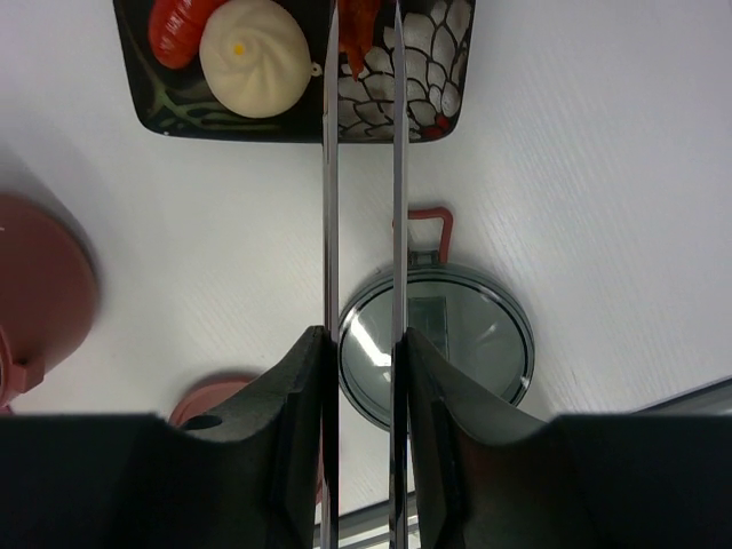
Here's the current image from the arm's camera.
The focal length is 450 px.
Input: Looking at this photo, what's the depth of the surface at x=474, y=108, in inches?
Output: 10.3 in
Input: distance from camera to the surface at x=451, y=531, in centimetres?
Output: 7.0 cm
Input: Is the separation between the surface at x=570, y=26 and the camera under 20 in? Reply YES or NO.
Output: YES
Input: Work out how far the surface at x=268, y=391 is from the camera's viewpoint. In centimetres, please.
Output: 9.0 cm
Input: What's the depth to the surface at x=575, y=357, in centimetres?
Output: 31.7 cm
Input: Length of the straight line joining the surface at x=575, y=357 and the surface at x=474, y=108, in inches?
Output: 7.3 in
